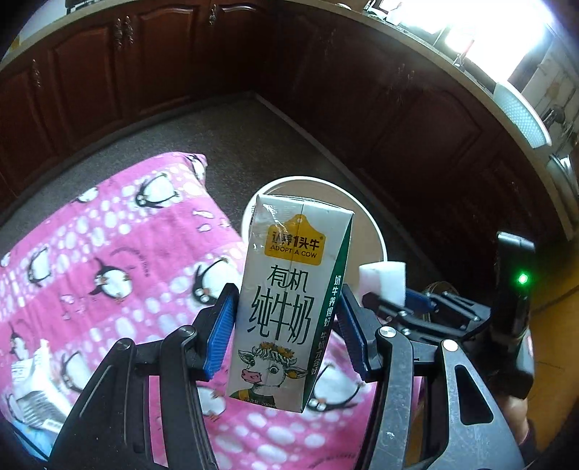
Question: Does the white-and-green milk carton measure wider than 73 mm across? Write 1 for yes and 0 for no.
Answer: 0

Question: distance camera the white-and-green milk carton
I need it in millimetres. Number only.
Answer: 100

